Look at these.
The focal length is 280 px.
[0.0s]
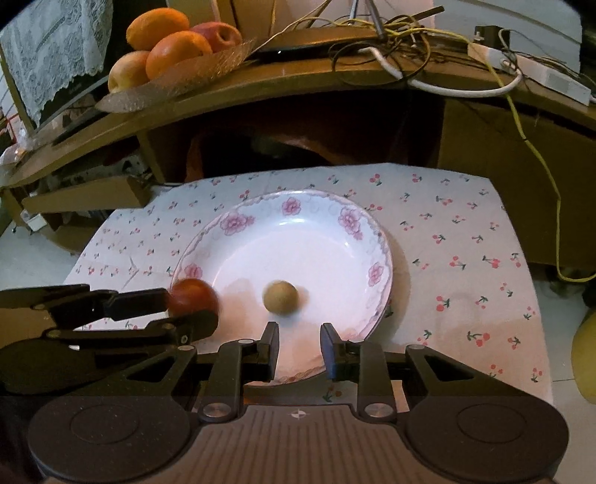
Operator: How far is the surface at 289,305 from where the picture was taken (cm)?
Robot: Depth: 21.1cm.
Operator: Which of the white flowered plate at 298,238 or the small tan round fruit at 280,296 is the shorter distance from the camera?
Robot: The closer one is the small tan round fruit.
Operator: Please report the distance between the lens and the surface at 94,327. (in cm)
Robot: Its depth is about 24.8cm.
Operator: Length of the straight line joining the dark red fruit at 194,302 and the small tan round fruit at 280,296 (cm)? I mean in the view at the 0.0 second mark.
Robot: Roughly 6.4cm in a straight line.
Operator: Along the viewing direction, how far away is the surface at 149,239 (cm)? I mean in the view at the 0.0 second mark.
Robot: About 32.6cm from the camera.
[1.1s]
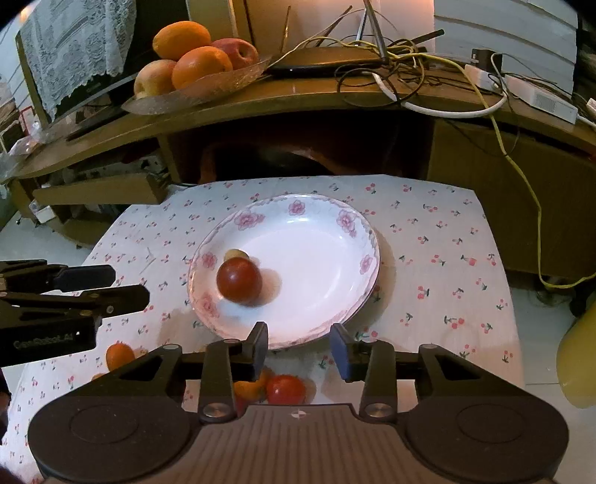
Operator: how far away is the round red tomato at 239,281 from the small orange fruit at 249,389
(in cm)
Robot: Around 9.3cm.
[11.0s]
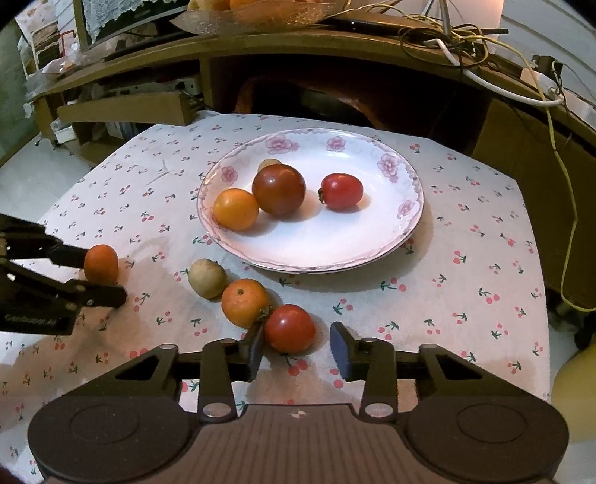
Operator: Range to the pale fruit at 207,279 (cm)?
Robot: I'd say 17.9cm.
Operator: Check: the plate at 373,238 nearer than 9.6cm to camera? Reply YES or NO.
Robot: NO
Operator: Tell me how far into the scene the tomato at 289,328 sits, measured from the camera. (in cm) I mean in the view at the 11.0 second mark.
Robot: That's 14.0cm.
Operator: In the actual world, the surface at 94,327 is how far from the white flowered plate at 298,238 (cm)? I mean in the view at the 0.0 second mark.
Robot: I get 25.6cm.
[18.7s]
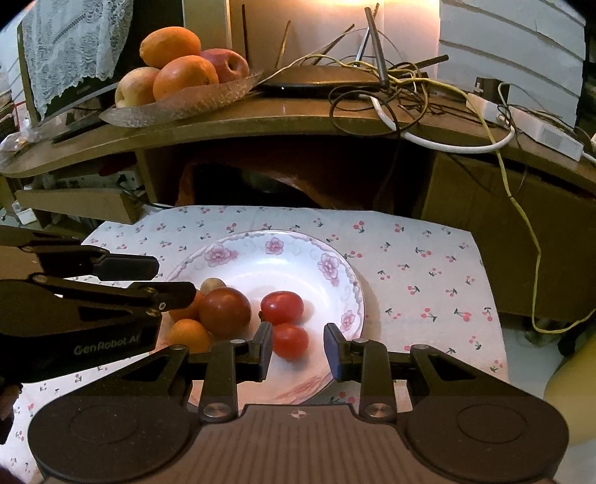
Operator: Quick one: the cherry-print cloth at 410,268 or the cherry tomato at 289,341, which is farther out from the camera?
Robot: The cherry-print cloth, it's more distant.
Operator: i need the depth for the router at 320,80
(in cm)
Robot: It's about 34.4cm away.
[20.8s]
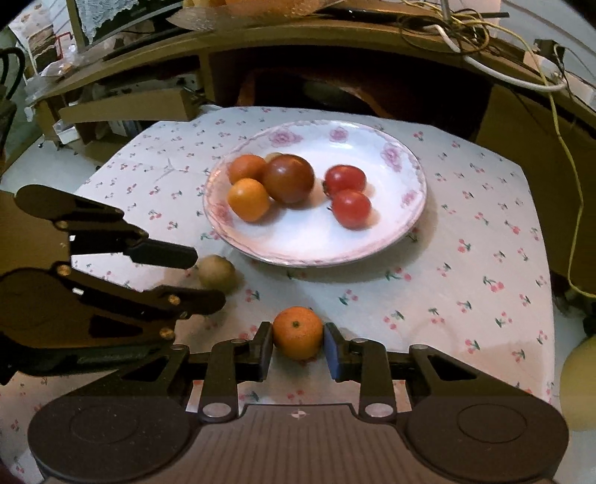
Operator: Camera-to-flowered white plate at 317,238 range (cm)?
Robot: That's 21.4cm.
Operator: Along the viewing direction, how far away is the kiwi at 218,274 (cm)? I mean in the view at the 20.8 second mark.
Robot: Approximately 18.7cm.
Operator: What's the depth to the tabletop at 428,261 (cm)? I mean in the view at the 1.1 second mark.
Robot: Depth: 26.2cm.
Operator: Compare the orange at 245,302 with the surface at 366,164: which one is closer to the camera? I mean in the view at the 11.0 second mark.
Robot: The nearer one is the orange at 245,302.
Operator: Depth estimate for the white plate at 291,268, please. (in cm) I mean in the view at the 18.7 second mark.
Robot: Around 27.2cm.
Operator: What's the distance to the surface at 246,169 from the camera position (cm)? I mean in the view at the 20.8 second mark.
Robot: About 21.9cm.
